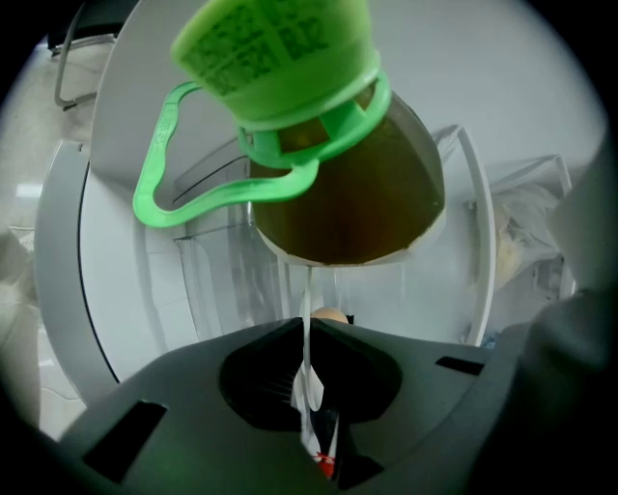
Query: how far the surface at (193, 334) from the surface at (178, 317)
In m, please. Roughly is fine. Number only.
Result: 0.04
Query: Camera distance of the surface at (175, 192), in m? Roughly is fine. Number only.
Result: 0.15
Query: Which of the surface at (407, 344) or the surface at (193, 334) is the shorter distance from the camera?
Result: surface at (407, 344)
Query: Nearer to camera: the surface at (408, 332), or the surface at (349, 342)?
Result: surface at (349, 342)
Query: In this picture, how far from the camera is the surface at (178, 317), in m? Roughly is fine. Number only.
Result: 0.14
Query: Length of the straight line joining the surface at (408, 332) and the surface at (349, 342), in m? Roughly is fine. Number only.
Result: 0.41
Query: the depth at the surface at (400, 328), in m? Roughly is fine. Number only.
Result: 0.33
